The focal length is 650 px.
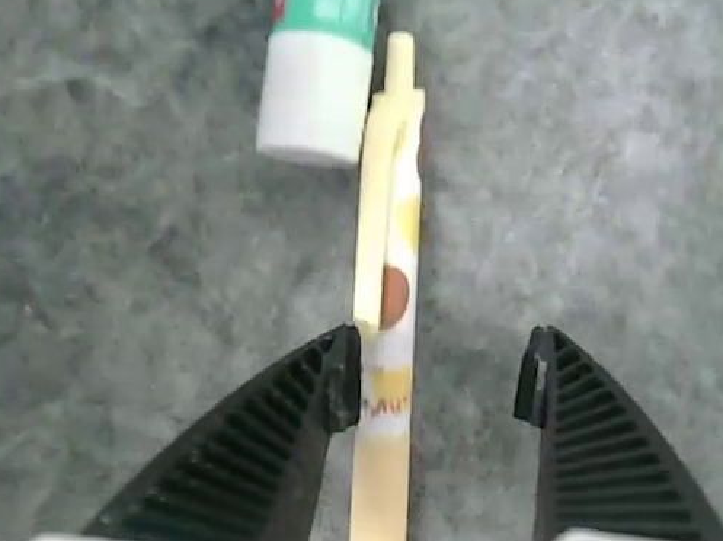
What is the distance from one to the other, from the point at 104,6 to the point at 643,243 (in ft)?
0.414

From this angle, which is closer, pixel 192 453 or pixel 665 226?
pixel 192 453

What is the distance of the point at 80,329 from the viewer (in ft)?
0.466

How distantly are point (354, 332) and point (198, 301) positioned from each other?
34 millimetres

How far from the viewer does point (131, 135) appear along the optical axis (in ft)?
0.468

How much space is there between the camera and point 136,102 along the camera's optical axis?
0.468 feet

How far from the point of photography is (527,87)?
5.46 inches

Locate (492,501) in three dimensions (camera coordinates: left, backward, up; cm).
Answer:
(-2.7, -13.5, -4.7)

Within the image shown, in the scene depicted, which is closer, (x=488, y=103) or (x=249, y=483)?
(x=249, y=483)

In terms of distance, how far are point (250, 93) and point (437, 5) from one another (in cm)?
4.5

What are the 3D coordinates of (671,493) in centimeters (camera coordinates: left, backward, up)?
(-4.1, -8.5, -2.9)

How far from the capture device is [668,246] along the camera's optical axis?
13.5cm

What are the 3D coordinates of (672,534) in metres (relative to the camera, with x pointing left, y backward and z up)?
(-0.038, -0.078, -0.032)

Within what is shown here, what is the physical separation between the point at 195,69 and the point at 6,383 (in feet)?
0.249

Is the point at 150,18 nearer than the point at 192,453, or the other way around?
the point at 192,453

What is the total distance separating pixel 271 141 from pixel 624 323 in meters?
0.081

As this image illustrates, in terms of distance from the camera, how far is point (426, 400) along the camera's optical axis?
13.7 centimetres

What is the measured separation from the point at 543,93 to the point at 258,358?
0.083 m

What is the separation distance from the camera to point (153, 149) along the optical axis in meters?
0.142

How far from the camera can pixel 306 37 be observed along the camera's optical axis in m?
0.122

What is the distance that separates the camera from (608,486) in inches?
3.45
